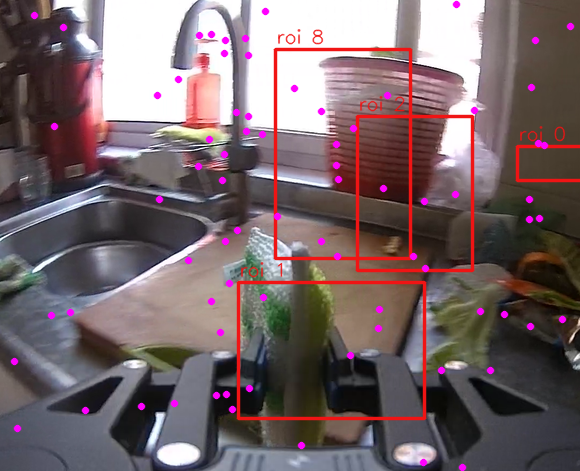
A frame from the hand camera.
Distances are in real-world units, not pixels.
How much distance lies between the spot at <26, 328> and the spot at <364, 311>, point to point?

0.336 metres

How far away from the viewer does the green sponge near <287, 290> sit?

0.119 metres

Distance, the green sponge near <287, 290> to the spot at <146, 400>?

0.053 metres

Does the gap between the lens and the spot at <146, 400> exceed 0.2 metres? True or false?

false

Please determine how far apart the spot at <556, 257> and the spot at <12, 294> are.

0.655 metres

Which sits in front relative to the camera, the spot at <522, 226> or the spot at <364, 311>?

the spot at <364, 311>

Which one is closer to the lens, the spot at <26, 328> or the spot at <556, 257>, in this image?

the spot at <26, 328>

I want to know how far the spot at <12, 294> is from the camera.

0.379 metres

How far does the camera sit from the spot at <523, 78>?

0.479 metres

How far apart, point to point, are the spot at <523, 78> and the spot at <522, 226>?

0.220 metres

